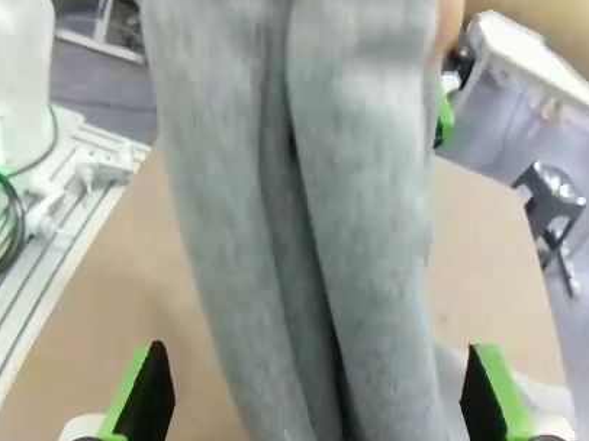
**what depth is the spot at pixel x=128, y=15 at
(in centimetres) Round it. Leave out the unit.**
248

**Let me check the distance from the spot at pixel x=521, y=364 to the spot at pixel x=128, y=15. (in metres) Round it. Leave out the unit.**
2.53

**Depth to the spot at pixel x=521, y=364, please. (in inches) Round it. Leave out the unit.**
23

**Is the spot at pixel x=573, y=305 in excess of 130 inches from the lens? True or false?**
false

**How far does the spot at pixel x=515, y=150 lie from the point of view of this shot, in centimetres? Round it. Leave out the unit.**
311

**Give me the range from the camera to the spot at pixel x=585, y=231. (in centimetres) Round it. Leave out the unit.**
265

